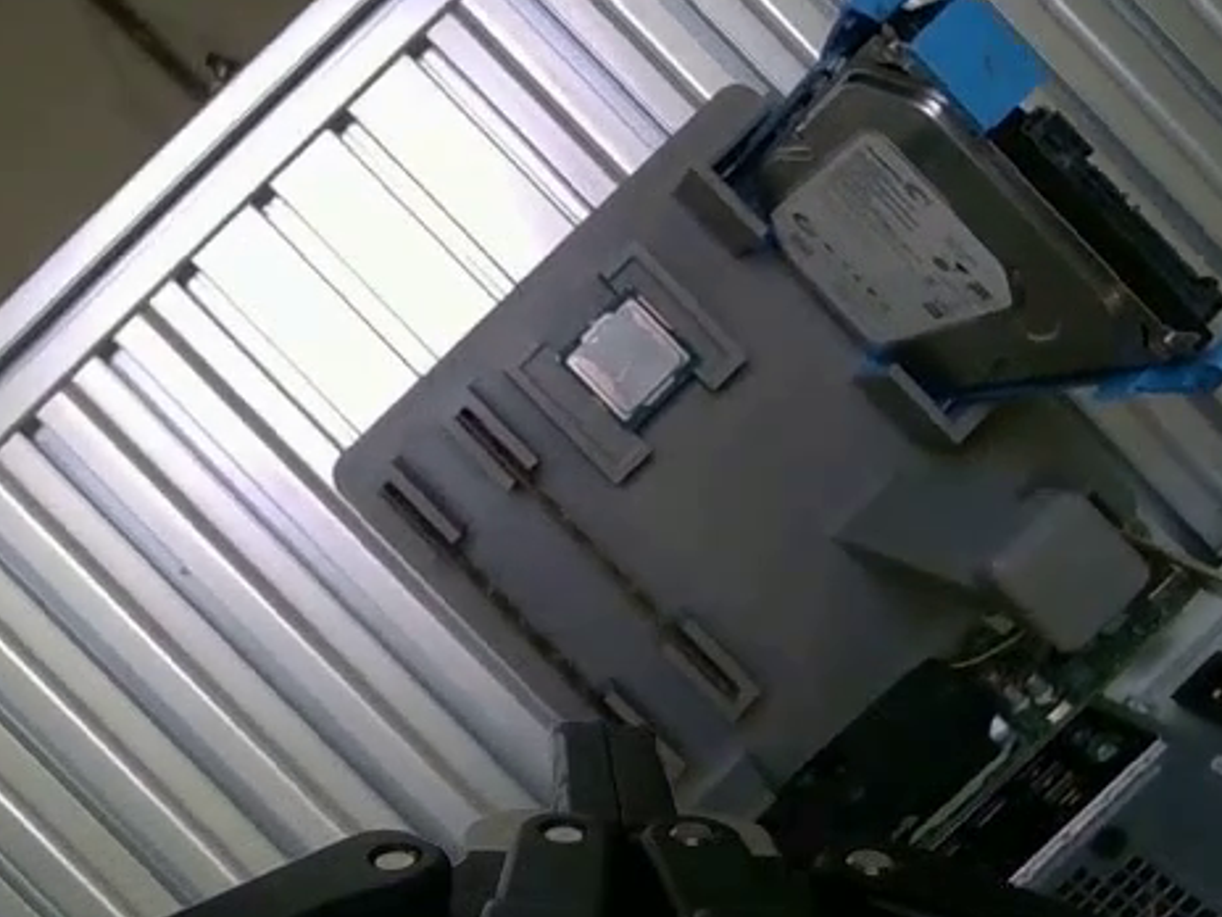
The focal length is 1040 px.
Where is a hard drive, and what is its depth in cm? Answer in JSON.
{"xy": [925, 267], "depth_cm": 28.8}
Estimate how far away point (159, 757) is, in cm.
37.8
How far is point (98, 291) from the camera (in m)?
0.376
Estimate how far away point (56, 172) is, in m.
1.075
